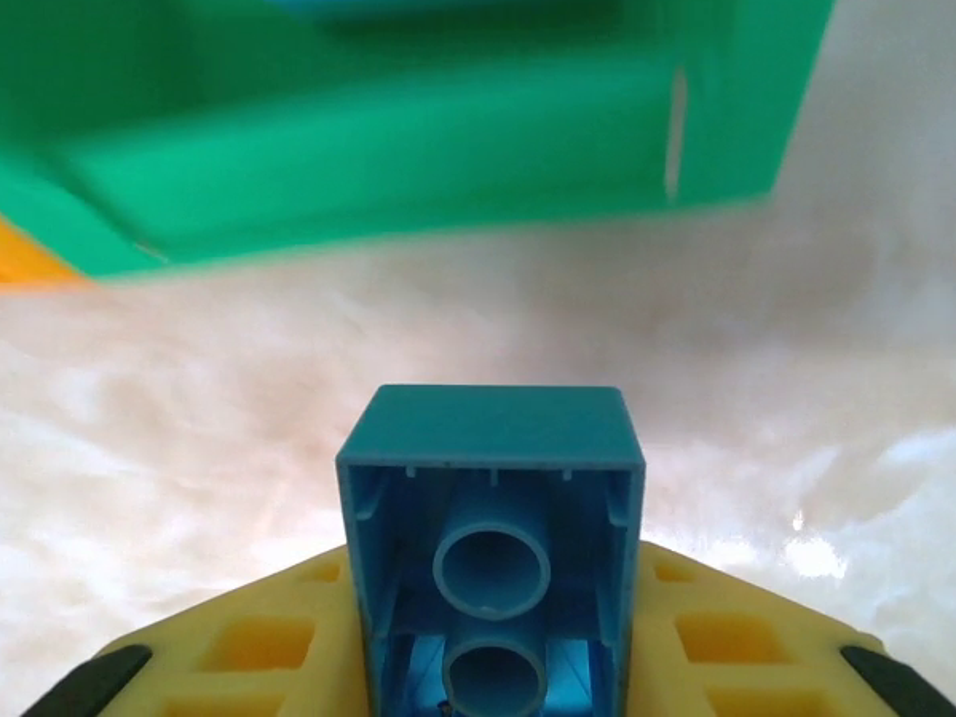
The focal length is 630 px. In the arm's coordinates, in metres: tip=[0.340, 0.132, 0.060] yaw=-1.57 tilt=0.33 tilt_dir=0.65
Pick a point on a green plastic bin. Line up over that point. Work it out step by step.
Green plastic bin: pixel (399, 142)
Where the gripper would land: (497, 577)
Gap right in the picture ≈ -0.016 m
Gap up in the picture ≈ 0.063 m
Picture right, in the arm's axes = (cos(yaw), sin(yaw)) = (cos(-1.57), sin(-1.57)) = (0.001, -1.000)
Picture up, in the arm's axes = (-sin(yaw), cos(yaw)) = (1.000, 0.001)
Move = gap right × picture right + gap up × picture up = -0.016 × (0.001, -1.000) + 0.063 × (1.000, 0.001) = (0.063, 0.016) m
Goal = tip + move = (0.340, 0.132) + (0.063, 0.016) = (0.403, 0.148) m
Length of the move = √(0.063² + 0.016²) = 0.065 m
Lined up to begin with (within 0.02 m)? 0.065 ≥ 0.02, so no
